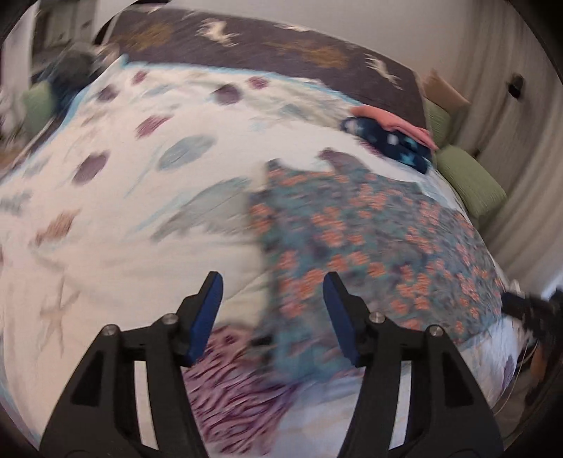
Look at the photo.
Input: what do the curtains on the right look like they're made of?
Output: They look like a soft woven fabric.
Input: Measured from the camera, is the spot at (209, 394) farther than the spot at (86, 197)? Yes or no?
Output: no
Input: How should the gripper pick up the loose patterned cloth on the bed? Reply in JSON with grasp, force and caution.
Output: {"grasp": "pinch a fold near an edge or corner", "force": "light but firm enough not to slip", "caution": "avoid catching the bed cover underneath"}
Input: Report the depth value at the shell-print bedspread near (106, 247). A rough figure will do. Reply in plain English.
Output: The camera is 21 cm from the shell-print bedspread near (106, 247).
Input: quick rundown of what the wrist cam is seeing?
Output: A bed with a pale printed cover fills most of the view, and a patterned teal and orange cloth is spread over part of it. Pillows and folded fabric sit toward the far end, with curtains on the right. Two black gripper fingers show at the bottom.
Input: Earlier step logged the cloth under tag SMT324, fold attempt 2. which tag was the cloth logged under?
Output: Tag SMT324
